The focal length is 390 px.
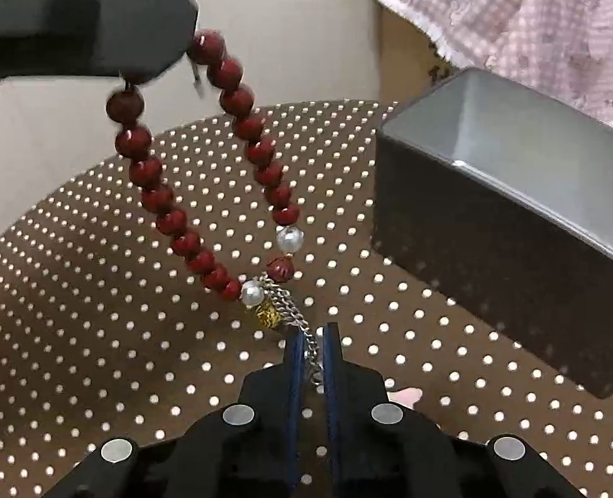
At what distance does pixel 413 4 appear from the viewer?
2.474 feet

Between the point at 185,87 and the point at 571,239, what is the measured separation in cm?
79.7

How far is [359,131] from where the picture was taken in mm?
266

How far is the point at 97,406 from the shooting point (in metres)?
0.147

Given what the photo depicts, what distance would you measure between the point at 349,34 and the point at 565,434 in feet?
3.285

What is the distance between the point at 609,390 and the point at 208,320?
7.31 inches

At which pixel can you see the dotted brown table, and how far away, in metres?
(65, 331), 0.175 metres

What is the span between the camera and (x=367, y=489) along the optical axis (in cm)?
6.4

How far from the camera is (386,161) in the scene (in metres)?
0.151

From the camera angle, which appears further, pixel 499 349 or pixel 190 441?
pixel 499 349

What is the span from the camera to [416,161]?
13.8 cm

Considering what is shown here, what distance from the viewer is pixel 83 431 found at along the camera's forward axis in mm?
140

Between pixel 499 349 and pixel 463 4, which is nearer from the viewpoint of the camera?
pixel 499 349

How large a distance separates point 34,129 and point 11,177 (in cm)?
11.2

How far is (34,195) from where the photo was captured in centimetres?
66.1

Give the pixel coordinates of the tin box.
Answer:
[505, 237]

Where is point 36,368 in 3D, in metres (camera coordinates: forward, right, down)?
(0.162, -0.143, 0.063)

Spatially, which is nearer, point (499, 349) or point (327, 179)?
point (499, 349)

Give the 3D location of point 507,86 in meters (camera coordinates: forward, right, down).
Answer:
(0.171, 0.104, -0.085)

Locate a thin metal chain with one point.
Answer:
(289, 304)
